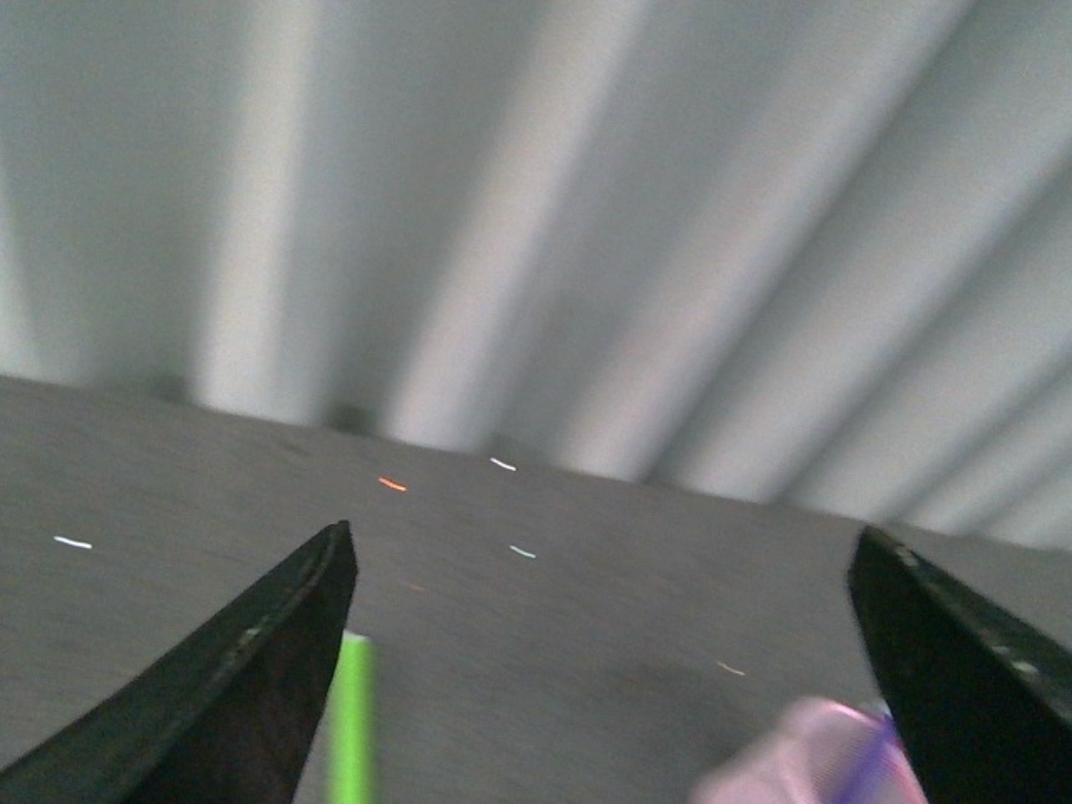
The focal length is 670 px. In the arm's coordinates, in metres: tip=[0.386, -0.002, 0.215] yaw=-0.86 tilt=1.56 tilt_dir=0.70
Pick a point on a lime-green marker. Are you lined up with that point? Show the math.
Lime-green marker: pixel (352, 779)
Spot straight below the gripper: below the picture
Offset right in the picture ≈ -0.003 m
Offset up in the picture ≈ 0.119 m
Picture right, in the arm's axes = (cos(yaw), sin(yaw)) = (cos(-0.86), sin(-0.86)) = (0.652, -0.758)
Picture up, in the arm's axes = (-sin(yaw), cos(yaw)) = (0.758, 0.652)
Move = offset right · picture right + offset up · picture up = -0.003 · (0.652, -0.758) + 0.119 · (0.758, 0.652) = (0.088, 0.080) m
Target = tip + move = (0.386, -0.002) + (0.088, 0.080) = (0.474, 0.078) m
Length of the move = √(0.088² + 0.080²) = 0.119 m
Lined up (within 0.02 m)? 0.119 ≥ 0.02, so no
